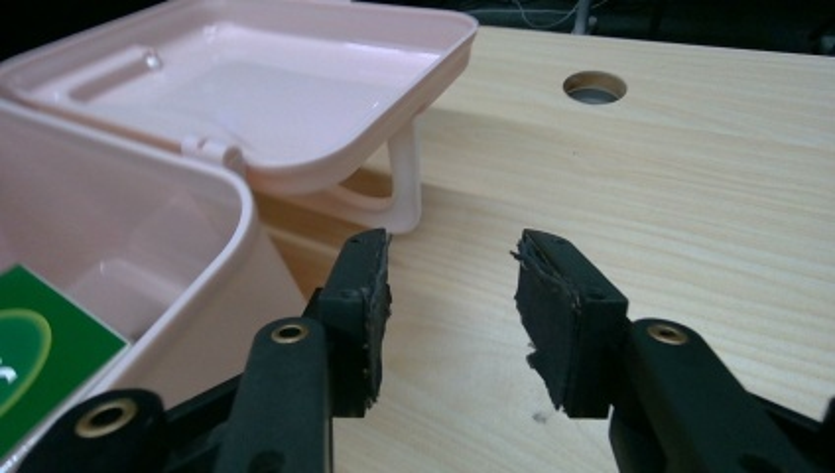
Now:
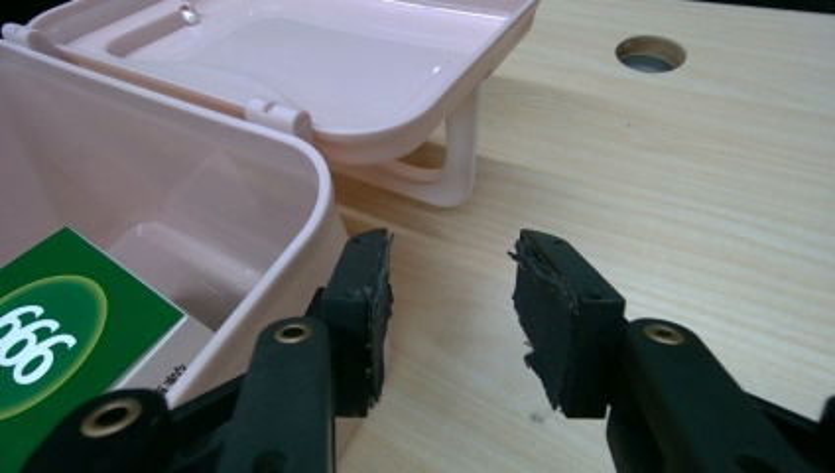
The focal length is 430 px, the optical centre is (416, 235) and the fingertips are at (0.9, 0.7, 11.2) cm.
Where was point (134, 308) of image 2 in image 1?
[77, 339]
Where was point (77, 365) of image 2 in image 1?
[15, 398]
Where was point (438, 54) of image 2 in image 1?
[377, 89]
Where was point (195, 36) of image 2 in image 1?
[157, 82]
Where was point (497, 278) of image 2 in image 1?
[454, 303]
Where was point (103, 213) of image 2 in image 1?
[65, 253]
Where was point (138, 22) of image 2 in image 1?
[100, 70]
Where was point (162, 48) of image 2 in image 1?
[123, 94]
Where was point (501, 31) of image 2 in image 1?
[433, 67]
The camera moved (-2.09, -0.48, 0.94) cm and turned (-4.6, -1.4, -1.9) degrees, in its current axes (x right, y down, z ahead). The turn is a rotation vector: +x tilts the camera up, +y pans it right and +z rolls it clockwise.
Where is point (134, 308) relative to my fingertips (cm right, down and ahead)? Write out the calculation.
In image 1: (77, 339)
Lens distortion: small
With the camera's turn undone = (77, 339) rotated by (4.6, 1.4, 1.9) degrees = (96, 291)
Shift in x = 96 - 134 = -38 px
Pixels from centre = 96 - 416 = -320 px
Depth = (focal length * move right - pixels from centre * move ahead) / shift = (430 * (-2.09) - (-320) * 0.94) / (-38) = (-898.7 - (-300.8)) / (-38) = -597.9 / (-38) = 15.7 cm
Right of the camera = (x - centre x) * depth / focal length = (134 - 416) * 15.7 / 430 = -10.3 cm
Down from the camera = (y - centre y) * depth / focal length = (308 - 235) * 15.7 / 430 = 2.7 cm
From the fingertips = (right, down, depth) - fingertips = (-10.3, 2.7, 15.7) - (0.9, 0.7, 11.2) = (-11.2, 2.0, 4.5) cm
Between the fingers? no
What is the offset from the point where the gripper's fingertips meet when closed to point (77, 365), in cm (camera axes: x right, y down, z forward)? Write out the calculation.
In image 1: (15, 398)
Lens distortion: small
With the camera's turn undone = (15, 398) rotated by (4.6, 1.4, 1.9) degrees = (39, 344)
Shift in x = 39 - 77 = -38 px
Pixels from centre = 39 - 416 = -377 px
Depth = (focal length * move right - pixels from centre * move ahead) / shift = (430 * (-2.09) - (-377) * 0.94) / (-38) = (-898.7 - (-354.38)) / (-38) = -544.32 / (-38) = 14.3 cm
Right of the camera = (x - centre x) * depth / focal length = (77 - 416) * 14.3 / 430 = -11.3 cm
Down from the camera = (y - centre y) * depth / focal length = (365 - 235) * 14.3 / 430 = 4.3 cm
From the fingertips = (right, down, depth) - fingertips = (-11.3, 4.3, 14.3) - (0.9, 0.7, 11.2) = (-12.2, 3.6, 3.1) cm
Between the fingers? no
